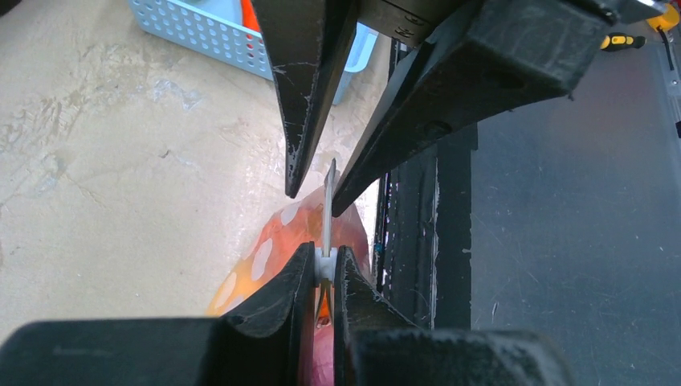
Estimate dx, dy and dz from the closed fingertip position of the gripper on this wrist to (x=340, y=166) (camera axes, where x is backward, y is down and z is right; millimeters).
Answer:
(-290, -60, 1)

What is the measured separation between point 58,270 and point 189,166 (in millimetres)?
158

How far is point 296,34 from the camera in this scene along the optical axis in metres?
0.085

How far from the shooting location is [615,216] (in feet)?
1.651

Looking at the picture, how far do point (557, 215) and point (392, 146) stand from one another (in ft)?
1.539

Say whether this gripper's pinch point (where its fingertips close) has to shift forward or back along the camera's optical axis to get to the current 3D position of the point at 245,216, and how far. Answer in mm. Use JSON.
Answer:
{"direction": "forward", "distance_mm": 244}

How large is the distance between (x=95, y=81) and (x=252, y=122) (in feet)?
0.604

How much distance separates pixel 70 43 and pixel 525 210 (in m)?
0.612

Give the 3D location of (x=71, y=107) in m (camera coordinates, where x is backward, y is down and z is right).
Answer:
(-0.386, -0.098, -0.307)

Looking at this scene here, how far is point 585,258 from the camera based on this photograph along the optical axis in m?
0.469

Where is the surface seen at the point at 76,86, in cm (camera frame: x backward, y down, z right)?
(-39.4, -12.4, -30.9)

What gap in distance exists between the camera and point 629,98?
0.592 metres

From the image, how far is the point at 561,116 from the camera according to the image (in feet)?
1.781

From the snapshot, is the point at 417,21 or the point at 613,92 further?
the point at 613,92

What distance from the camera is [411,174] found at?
0.452 m

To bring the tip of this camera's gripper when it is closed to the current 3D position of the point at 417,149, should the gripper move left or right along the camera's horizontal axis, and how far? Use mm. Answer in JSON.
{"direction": "right", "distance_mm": 30}

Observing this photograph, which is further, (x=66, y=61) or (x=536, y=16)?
(x=66, y=61)

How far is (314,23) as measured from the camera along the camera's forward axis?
7.9cm

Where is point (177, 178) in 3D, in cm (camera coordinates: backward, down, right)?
(-38.8, -1.8, -18.9)

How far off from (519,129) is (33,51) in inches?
25.02

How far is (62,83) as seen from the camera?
15.43 inches

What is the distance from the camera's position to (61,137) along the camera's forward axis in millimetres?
373

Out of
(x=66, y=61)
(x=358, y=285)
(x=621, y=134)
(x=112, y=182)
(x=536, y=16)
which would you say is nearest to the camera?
(x=536, y=16)

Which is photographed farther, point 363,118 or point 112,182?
point 363,118

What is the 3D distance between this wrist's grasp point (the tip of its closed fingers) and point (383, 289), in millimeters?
269

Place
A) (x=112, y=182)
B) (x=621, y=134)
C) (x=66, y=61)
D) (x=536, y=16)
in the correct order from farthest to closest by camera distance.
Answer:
(x=621, y=134), (x=66, y=61), (x=112, y=182), (x=536, y=16)

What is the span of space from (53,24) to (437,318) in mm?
572
